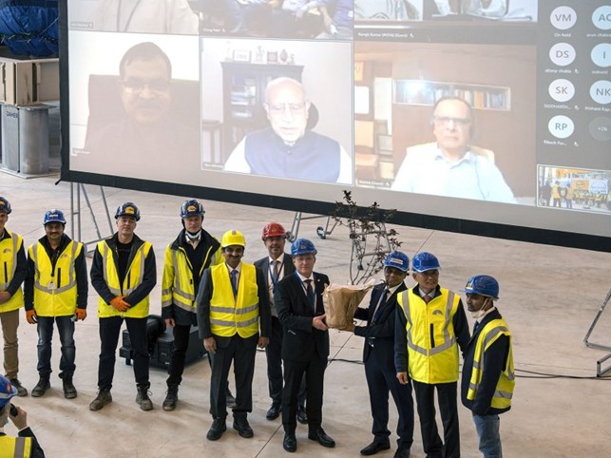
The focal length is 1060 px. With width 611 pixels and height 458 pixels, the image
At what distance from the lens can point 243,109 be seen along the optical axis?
11440 mm

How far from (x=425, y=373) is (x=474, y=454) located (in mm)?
1011

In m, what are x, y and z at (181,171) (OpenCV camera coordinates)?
(-1.40, -0.65, 11.95)

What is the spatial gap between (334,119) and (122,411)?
3785 mm

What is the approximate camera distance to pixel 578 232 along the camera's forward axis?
956 cm

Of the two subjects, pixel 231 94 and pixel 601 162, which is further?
pixel 231 94

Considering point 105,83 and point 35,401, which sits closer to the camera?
point 35,401

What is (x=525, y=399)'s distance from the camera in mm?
9005

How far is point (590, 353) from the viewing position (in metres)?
10.2

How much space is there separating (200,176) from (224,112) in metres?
0.79

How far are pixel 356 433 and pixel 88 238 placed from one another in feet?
23.3

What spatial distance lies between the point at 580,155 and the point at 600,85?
0.65 metres

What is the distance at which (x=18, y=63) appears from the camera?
17.6 meters

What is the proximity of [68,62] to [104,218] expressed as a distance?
367 cm

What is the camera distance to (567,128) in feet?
31.0

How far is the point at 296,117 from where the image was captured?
1105 centimetres

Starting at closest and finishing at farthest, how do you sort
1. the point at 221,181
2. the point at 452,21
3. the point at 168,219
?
1. the point at 452,21
2. the point at 221,181
3. the point at 168,219

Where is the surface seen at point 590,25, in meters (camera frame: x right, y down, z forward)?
(2.43, -1.74, 9.09)

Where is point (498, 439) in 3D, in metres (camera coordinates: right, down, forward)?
(1.27, 1.38, 7.00)

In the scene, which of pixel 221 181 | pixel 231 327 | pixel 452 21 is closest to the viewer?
pixel 231 327

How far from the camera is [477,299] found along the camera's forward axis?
683cm

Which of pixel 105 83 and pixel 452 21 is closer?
pixel 452 21

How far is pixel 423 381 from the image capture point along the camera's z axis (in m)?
7.37
